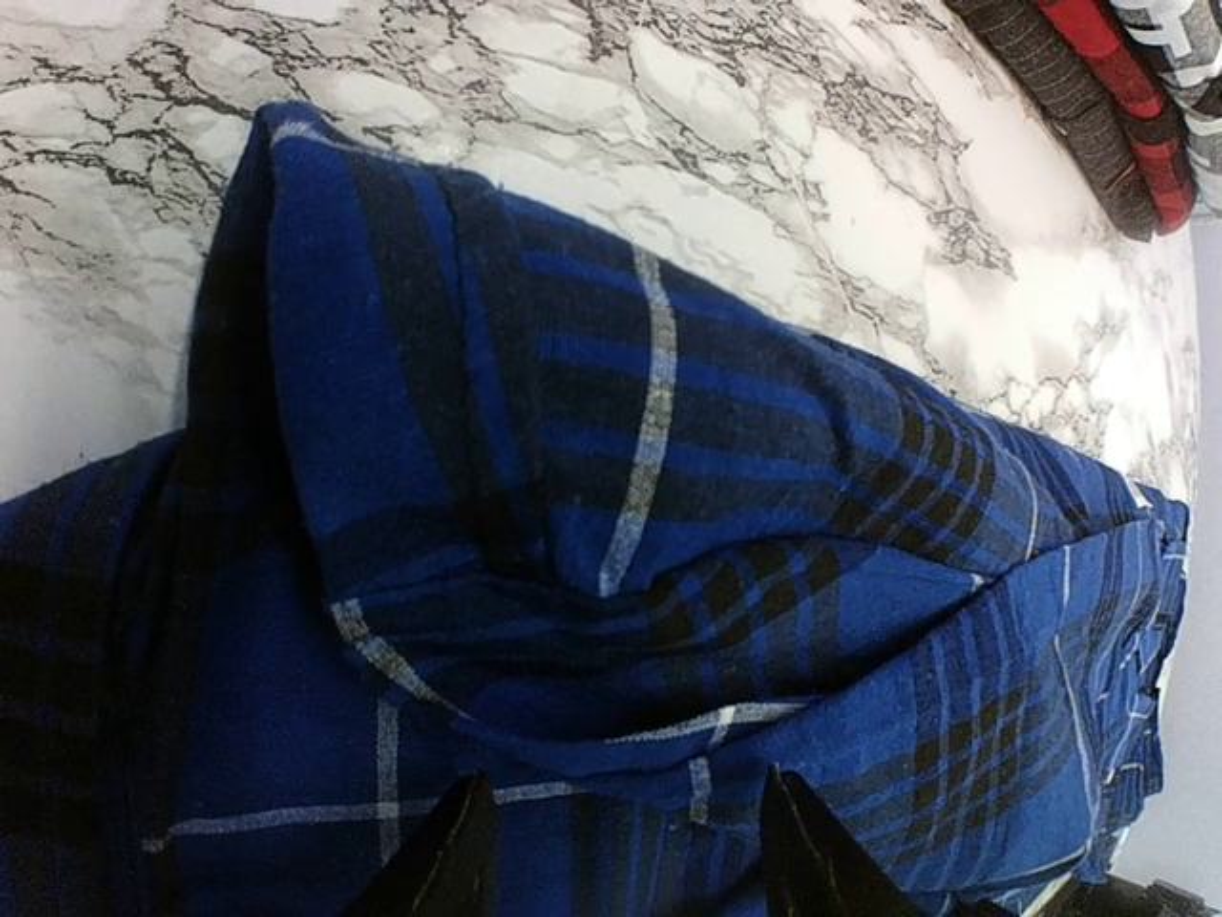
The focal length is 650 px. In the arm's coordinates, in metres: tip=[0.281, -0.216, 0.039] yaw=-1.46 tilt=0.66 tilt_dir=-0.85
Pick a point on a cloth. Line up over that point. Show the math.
Cloth: at (510, 507)
Where the gripper would land: (607, 787)
Offset right in the picture ≈ -0.020 m
Offset up in the picture ≈ 0.052 m
Picture right, in the arm's axes = (cos(yaw), sin(yaw)) = (cos(-1.46), sin(-1.46)) = (0.111, -0.994)
Picture up, in the arm's axes = (-sin(yaw), cos(yaw)) = (0.994, 0.111)
Move = offset right · picture right + offset up · picture up = -0.020 · (0.111, -0.994) + 0.052 · (0.994, 0.111) = (0.049, 0.026) m
Goal = tip + move = (0.281, -0.216) + (0.049, 0.026) = (0.330, -0.190) m
Distance to move = √(0.049² + 0.026²) = 0.055 m
Lined up to begin with (within 0.02 m)? 0.055 ≥ 0.02, so no
